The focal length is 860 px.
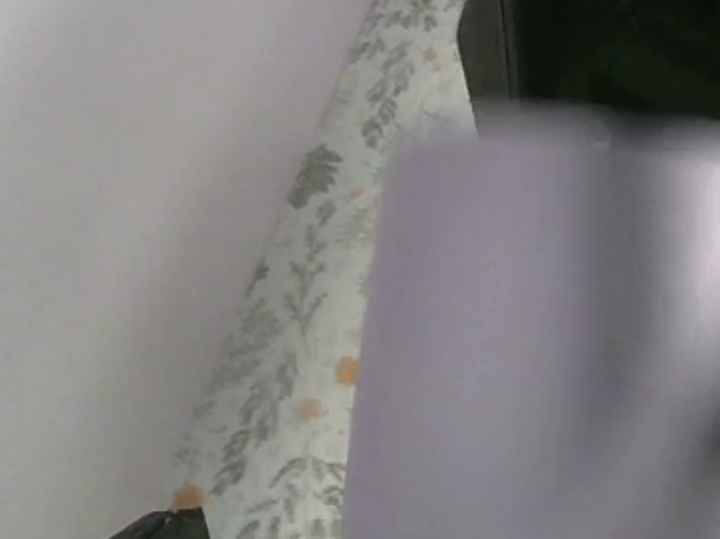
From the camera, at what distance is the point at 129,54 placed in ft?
1.83

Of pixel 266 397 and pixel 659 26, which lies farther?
pixel 266 397

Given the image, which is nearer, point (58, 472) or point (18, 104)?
point (18, 104)

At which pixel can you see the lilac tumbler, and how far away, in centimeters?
(560, 425), 8.9 centimeters

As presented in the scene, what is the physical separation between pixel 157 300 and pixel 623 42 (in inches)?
20.29

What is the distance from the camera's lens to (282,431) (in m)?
0.59

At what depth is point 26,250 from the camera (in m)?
0.52

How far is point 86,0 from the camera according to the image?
52.9 cm

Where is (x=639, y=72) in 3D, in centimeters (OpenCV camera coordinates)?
(4.1, -2.9, 12.0)

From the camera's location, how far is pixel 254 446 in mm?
599

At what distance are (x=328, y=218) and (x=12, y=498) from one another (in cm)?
27.5

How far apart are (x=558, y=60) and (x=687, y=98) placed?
0.84 inches

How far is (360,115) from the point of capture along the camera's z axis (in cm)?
69.5

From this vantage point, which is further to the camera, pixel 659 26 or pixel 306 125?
pixel 306 125

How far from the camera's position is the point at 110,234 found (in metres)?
0.56

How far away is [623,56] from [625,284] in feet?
0.15

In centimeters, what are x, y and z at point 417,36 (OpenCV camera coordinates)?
(4.9, -19.2, 70.4)

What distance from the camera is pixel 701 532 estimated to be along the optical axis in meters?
0.09
